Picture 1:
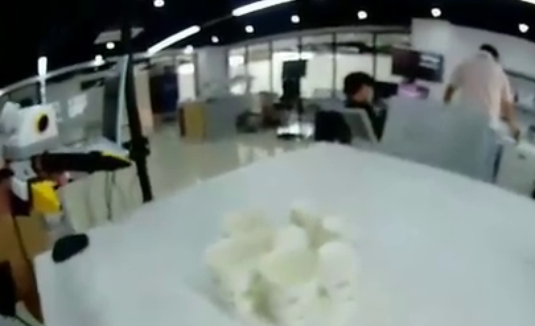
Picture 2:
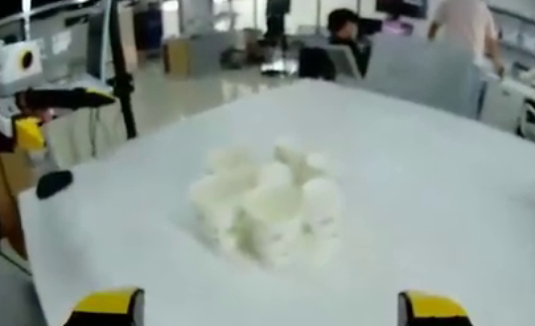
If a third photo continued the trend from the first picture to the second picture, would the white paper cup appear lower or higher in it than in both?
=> Higher
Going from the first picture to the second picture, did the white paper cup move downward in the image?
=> No
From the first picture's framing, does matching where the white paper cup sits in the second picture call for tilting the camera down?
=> Yes
